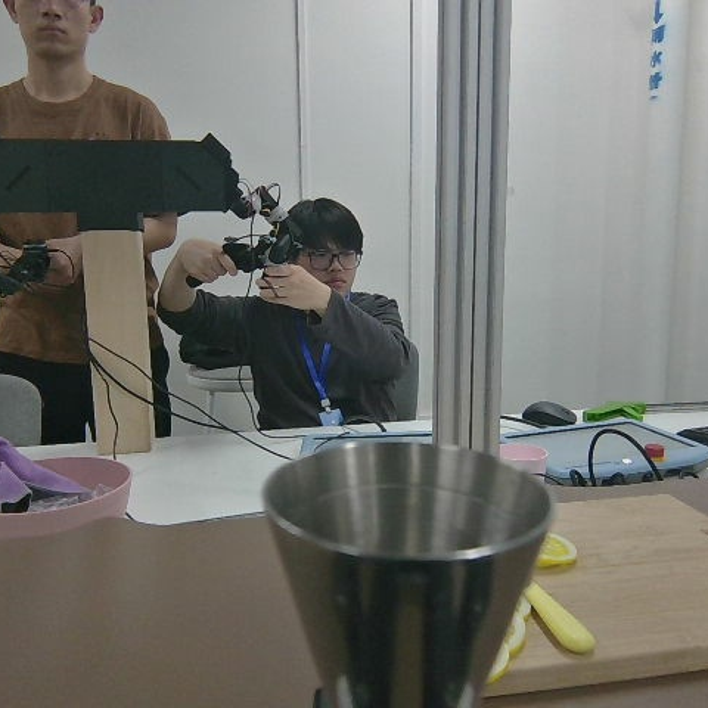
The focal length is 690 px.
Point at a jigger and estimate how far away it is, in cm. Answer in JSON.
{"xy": [446, 575], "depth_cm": 15.4}
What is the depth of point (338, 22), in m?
2.420
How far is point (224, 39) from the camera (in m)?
2.357
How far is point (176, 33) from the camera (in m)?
2.324
